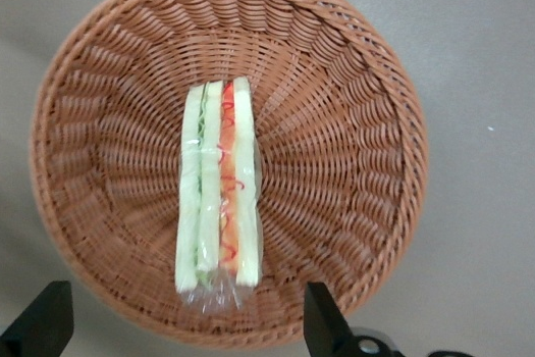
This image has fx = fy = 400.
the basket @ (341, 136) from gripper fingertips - 199 mm
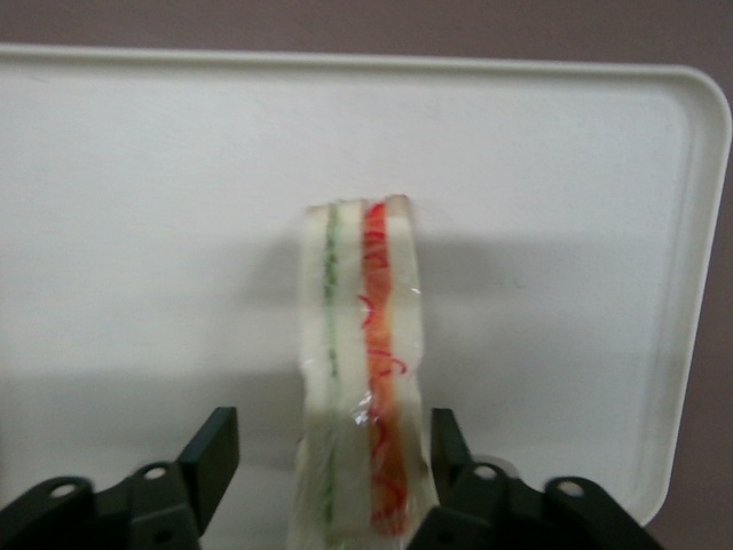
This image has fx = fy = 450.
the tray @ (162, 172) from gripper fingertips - 140 mm
